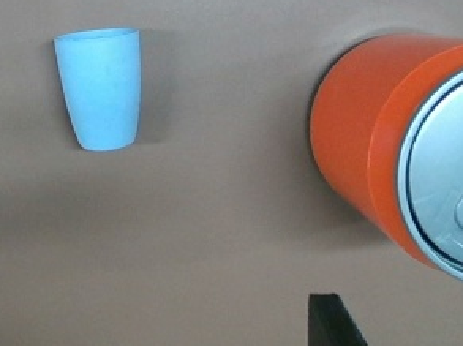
1. Which thirds line would the cup at 97,60 have to cross the centre of the frame to reach: left or right?
right
2. Which side of centre would the cup at 97,60 appear on in a copy of this photo wrongly mirrored left-to-right twice, left or right?
left
